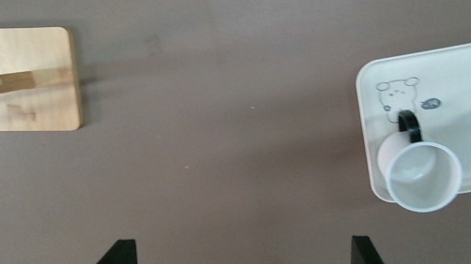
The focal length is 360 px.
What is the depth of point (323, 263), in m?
0.589
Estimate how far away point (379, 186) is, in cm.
55.2
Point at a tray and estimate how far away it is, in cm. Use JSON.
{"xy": [452, 86], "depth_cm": 51.8}
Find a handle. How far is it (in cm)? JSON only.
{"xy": [407, 119], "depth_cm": 49.4}
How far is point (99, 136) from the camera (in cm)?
57.7
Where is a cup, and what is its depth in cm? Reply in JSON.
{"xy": [421, 170], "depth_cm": 54.6}
